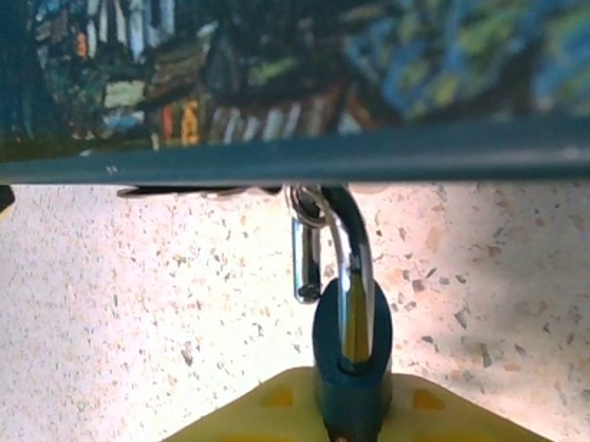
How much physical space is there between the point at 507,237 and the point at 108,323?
204mm

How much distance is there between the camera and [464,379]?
0.12 meters

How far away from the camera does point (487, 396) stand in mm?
111

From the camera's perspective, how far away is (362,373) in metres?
0.07

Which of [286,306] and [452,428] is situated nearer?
[452,428]

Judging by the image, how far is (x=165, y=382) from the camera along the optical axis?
220mm

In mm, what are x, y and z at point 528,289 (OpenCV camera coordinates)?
(44, 13, 102)

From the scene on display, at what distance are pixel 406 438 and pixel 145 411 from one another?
0.614 feet

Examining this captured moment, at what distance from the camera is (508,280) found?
0.11 m

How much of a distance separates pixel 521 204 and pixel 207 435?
0.223 ft

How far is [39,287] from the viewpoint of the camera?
13.39 inches

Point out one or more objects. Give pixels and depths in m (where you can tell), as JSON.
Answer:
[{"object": "padlock", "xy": [349, 365], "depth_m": 0.074}, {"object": "silvery link", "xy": [306, 250]}]

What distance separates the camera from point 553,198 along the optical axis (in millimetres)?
97

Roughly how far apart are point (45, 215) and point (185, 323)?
0.532ft

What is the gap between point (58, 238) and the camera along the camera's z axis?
1.020ft

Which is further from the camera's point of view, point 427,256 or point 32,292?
point 32,292

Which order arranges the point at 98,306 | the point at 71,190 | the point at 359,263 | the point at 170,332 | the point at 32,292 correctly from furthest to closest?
the point at 32,292
the point at 71,190
the point at 98,306
the point at 170,332
the point at 359,263

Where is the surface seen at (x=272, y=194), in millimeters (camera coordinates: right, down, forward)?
(-6, -8, 162)
